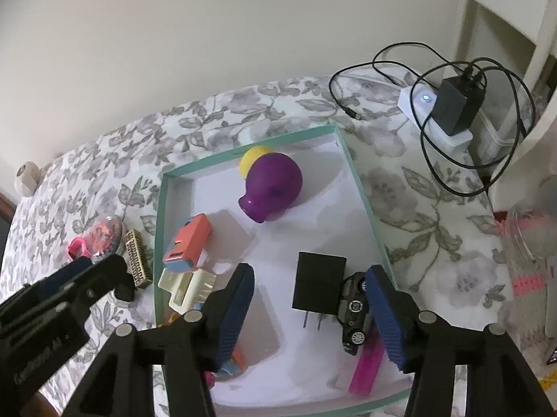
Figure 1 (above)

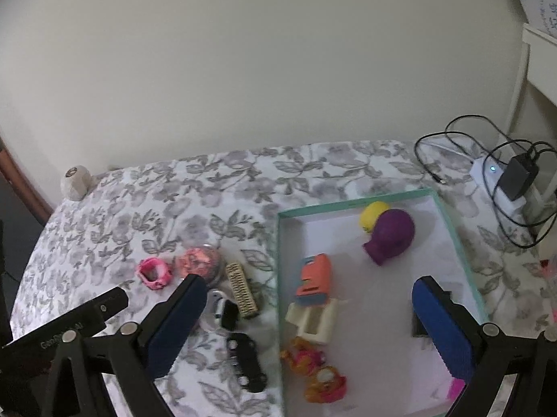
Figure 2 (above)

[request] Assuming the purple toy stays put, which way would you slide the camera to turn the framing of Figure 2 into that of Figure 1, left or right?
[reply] right
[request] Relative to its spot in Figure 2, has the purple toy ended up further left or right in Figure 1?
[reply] left
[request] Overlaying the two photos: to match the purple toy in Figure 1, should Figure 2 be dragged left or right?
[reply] left
